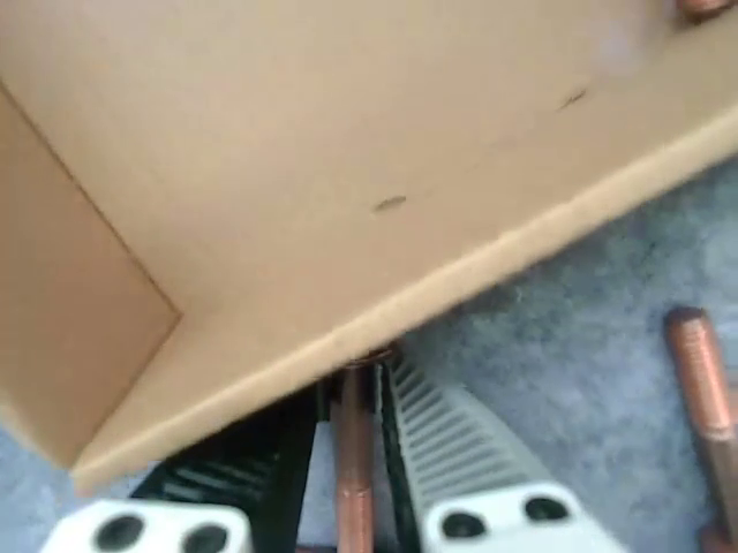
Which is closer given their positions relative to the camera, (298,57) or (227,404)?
(227,404)

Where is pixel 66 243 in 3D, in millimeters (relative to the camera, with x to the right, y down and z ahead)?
(-55, -6, 95)

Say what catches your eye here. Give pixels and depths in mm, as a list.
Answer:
- copper bolt [353,471]: 117 mm

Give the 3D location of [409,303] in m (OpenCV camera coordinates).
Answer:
(0.005, 0.003, 0.065)

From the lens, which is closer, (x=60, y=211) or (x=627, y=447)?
(x=60, y=211)

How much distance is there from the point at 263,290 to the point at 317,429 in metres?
0.04

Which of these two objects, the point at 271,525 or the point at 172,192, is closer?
the point at 271,525

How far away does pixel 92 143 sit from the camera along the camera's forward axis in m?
0.11

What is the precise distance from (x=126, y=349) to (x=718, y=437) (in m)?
0.13

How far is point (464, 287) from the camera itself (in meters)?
0.06

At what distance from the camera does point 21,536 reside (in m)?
0.15

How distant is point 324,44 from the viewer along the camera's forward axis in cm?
9.9

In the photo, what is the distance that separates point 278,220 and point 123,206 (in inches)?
1.29

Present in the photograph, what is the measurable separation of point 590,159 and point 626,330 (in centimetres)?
6.4

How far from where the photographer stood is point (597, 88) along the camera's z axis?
0.10 m

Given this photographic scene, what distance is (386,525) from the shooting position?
0.14m

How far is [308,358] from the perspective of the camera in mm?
67

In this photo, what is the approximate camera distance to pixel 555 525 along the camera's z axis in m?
0.07
